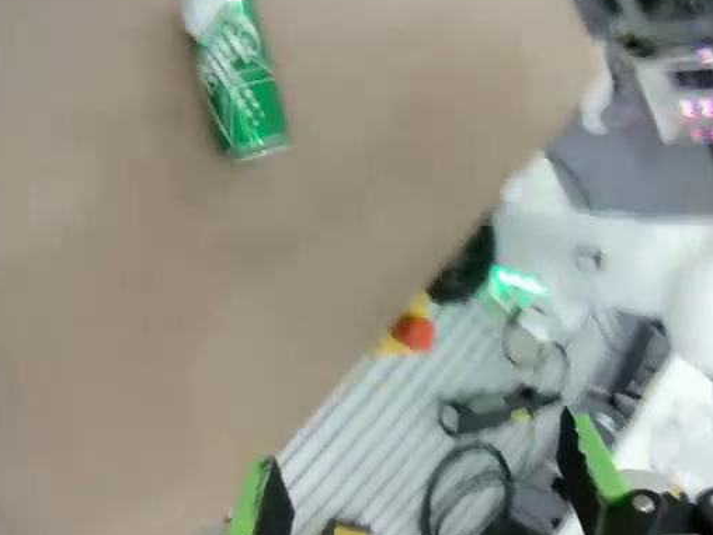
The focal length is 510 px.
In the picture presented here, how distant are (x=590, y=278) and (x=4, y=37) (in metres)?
0.628

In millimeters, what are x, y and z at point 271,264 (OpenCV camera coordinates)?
(-69, -3, 406)

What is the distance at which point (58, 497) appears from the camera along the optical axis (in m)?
0.333

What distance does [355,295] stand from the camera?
44.7 centimetres

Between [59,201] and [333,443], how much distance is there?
0.446 m

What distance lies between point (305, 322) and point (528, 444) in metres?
0.573

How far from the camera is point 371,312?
457 mm

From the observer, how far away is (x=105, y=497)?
0.355 meters

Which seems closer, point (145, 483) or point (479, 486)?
point (145, 483)

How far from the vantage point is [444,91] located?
46.7 cm

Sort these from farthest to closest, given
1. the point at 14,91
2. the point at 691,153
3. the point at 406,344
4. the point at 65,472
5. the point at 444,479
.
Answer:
the point at 691,153 → the point at 444,479 → the point at 406,344 → the point at 65,472 → the point at 14,91

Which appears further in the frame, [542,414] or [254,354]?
[542,414]

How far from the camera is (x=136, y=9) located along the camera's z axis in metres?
0.323

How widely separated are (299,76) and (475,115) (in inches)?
7.44

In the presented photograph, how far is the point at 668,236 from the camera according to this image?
0.498 m

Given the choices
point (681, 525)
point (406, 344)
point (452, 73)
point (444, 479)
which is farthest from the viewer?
point (444, 479)

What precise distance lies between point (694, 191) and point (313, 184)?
10.466 ft

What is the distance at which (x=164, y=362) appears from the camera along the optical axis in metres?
0.371

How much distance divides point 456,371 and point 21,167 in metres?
0.593

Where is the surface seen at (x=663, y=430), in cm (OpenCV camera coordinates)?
(59.8, 30.9, 82.7)

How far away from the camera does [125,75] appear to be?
329 mm

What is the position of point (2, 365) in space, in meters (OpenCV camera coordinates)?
(-0.263, 0.064, 0.307)

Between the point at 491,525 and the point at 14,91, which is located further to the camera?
the point at 491,525
